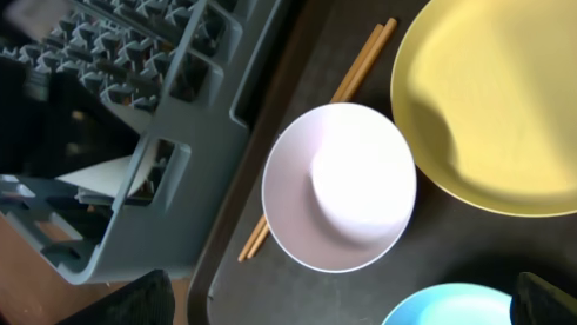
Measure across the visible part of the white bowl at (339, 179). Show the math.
Physical size ≈ 11.9 cm
Opposite edges: (339, 104), (339, 272)
Size in pixels = 272 - 104 = 168 px
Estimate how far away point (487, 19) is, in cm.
28.4
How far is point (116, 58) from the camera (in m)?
0.45
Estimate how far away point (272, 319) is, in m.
0.32
